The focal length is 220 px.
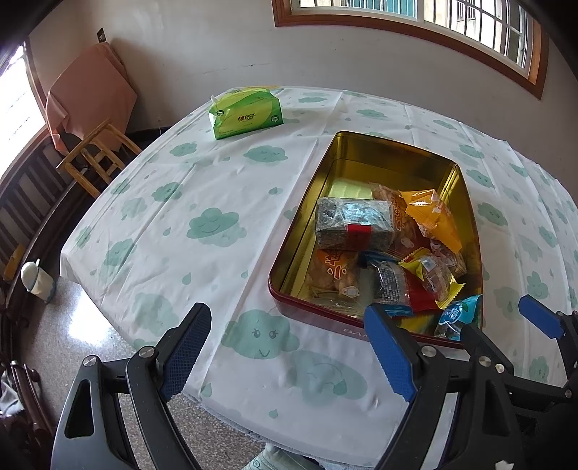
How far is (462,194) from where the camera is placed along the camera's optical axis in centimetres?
19.7

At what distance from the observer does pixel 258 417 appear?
0.464ft

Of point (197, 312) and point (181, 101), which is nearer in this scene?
point (197, 312)

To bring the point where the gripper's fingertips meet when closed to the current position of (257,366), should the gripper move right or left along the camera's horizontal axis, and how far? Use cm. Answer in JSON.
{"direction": "left", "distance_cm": 2.5}

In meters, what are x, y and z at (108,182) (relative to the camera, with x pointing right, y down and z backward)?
(-0.876, -0.307, -0.792)

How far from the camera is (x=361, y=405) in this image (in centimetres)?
13.9

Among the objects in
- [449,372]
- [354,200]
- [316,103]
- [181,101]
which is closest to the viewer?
[449,372]

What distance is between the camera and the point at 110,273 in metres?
0.232

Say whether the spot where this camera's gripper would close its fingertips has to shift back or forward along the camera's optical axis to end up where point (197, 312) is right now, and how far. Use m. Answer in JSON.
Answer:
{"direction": "back", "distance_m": 0.032}

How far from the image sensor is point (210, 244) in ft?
0.794

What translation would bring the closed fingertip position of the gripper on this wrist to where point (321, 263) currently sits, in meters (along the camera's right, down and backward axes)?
(0.027, -0.021, -0.043)

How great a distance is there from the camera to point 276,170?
0.997 ft

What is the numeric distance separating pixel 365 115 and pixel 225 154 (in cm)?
30.2

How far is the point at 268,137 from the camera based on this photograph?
0.355 meters

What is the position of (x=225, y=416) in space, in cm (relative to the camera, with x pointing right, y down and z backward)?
(-5.4, 14.8, -14.6)

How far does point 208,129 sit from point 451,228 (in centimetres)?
47.2

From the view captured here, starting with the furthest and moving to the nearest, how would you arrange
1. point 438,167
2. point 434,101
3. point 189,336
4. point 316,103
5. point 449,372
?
1. point 434,101
2. point 316,103
3. point 438,167
4. point 189,336
5. point 449,372

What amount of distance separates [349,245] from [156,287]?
20.6 cm

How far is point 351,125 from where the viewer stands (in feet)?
1.211

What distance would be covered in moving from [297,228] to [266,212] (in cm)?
7.7

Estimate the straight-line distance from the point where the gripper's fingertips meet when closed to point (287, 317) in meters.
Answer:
0.066

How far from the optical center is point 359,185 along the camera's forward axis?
272mm

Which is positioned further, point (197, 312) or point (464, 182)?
point (464, 182)

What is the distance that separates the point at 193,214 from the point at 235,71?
1.365m

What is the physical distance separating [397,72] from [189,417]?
5.953 feet

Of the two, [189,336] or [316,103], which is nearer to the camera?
[189,336]

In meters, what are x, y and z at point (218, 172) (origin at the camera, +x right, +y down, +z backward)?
(-0.106, -0.111, -0.315)
